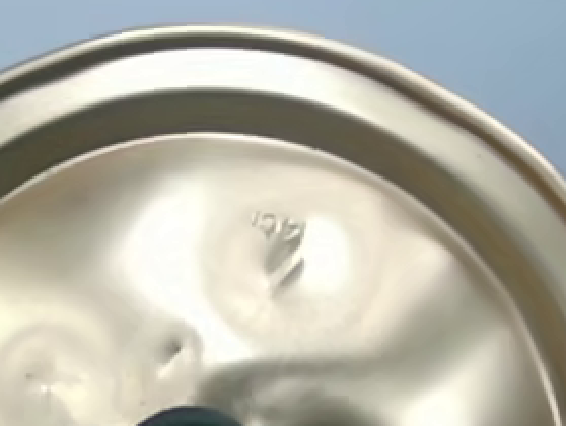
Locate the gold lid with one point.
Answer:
(214, 289)

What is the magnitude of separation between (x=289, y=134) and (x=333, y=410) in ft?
0.180

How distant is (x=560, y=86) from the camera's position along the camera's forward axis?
0.392 meters

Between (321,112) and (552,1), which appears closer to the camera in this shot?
(321,112)

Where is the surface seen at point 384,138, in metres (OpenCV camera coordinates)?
(0.019, -0.014, 0.153)

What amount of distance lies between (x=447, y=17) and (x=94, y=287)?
27.0cm

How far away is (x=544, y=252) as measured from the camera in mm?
148

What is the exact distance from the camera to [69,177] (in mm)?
159

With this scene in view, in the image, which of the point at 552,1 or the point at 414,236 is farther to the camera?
the point at 552,1

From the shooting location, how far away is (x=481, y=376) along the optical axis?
152 millimetres

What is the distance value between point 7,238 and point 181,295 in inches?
1.46

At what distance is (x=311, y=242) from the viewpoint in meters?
0.156

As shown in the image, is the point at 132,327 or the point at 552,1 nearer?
the point at 132,327

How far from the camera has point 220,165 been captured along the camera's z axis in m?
0.159

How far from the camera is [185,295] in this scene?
15.5cm

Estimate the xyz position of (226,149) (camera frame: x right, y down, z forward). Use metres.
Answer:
(-0.012, -0.013, 0.160)

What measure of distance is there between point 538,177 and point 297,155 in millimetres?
46

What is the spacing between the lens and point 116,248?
0.157 m
